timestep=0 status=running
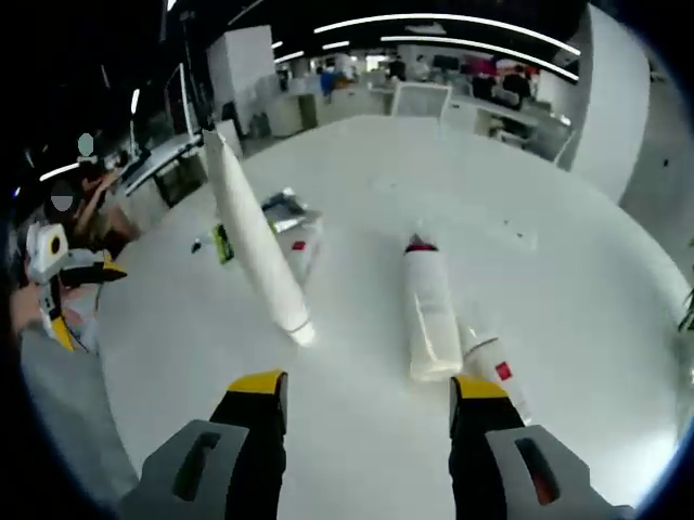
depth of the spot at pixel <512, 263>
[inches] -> 9.9
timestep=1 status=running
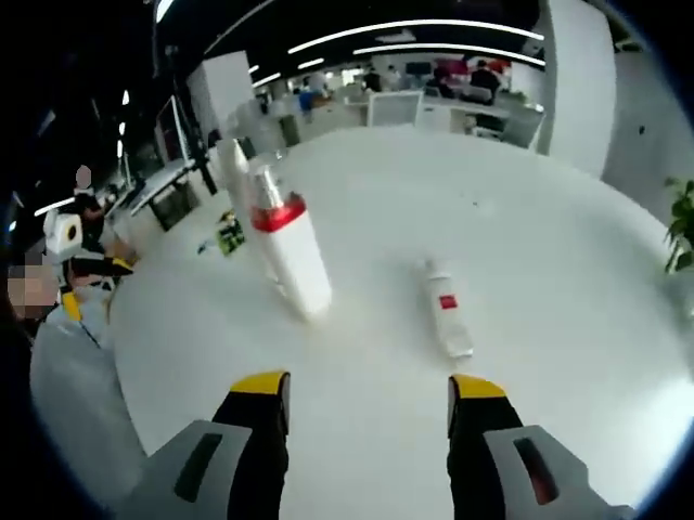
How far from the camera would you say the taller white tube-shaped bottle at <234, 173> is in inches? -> 5.8
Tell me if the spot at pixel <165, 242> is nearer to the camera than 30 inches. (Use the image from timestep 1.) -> yes
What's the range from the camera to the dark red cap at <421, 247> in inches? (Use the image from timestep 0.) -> 8.9
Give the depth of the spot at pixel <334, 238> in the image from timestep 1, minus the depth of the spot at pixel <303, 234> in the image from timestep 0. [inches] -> 2.3
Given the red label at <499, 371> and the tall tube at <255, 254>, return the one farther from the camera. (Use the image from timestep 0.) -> red label
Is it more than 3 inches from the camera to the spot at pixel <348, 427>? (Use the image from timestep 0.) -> yes
